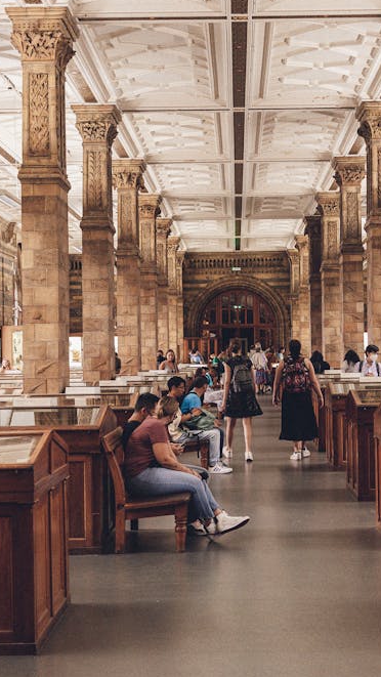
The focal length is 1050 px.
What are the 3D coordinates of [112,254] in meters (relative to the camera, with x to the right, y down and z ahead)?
(-1.39, -1.50, 18.79)

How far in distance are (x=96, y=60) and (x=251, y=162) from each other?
8.84 metres

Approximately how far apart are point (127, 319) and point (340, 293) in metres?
5.06

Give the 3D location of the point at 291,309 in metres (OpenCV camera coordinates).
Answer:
(4.44, -1.26, 46.03)

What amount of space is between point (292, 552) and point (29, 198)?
7526mm

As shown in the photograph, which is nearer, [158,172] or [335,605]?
[335,605]

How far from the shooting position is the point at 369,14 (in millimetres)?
14303

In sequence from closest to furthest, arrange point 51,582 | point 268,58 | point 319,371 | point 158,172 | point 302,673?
point 302,673 → point 51,582 → point 268,58 → point 319,371 → point 158,172

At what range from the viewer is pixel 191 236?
136 ft

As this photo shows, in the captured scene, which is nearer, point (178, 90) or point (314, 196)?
point (178, 90)

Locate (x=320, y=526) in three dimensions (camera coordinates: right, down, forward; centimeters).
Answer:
(111, 161, 896)

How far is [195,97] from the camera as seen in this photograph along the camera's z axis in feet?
63.2

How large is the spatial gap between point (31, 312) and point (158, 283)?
18.5 metres

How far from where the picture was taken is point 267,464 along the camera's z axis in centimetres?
1438

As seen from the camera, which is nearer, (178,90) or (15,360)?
(178,90)

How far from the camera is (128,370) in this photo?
935 inches

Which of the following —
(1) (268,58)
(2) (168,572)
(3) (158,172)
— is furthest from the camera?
(3) (158,172)

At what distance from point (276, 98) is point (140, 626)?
14.7m

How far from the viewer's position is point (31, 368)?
44.9 ft

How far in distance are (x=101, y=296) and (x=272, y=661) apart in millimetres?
13639

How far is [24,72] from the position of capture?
14019mm

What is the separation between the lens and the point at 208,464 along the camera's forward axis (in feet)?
43.1

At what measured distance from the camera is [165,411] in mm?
8389
